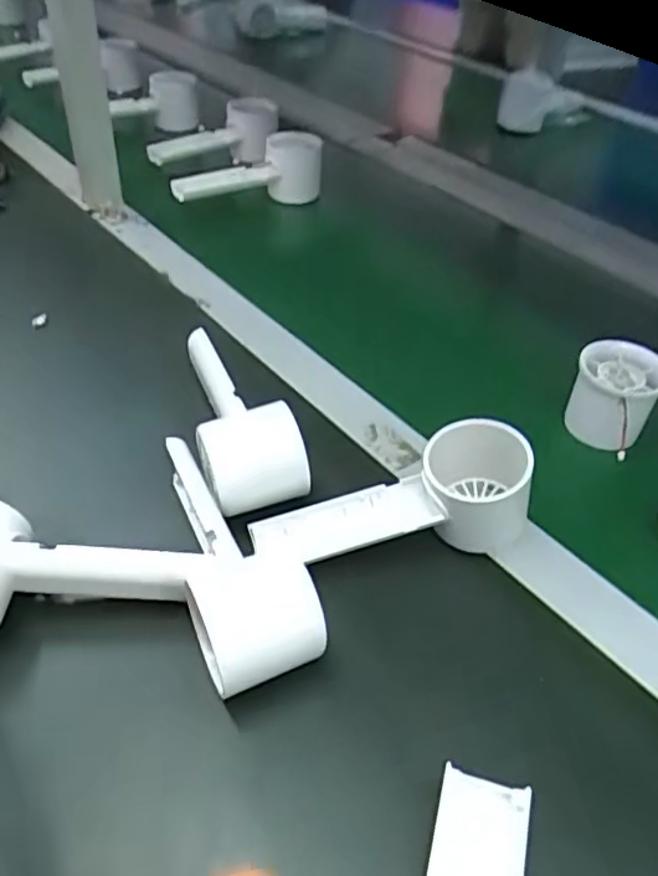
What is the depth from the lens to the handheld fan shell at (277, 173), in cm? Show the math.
Edges: (171, 180), (320, 179)
Real span across the view ≈ 14.4 cm
Apparent span = √((320 − 171)² + (180 − 179)²) = 149 px
Focal length ≈ 700 px
Distance = focal length × real span ÷ apparent span = 700 × 14.4 ÷ 149 = 67.7 cm
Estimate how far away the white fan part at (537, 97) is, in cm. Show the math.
Edges: (496, 116), (588, 116)
Real span across the view ≈ 11.4 cm
Apparent span = 588 − 496 = 92 px
Distance = focal length × real span ÷ apparent span = 700 × 11.4 ÷ 92 = 86.7 cm
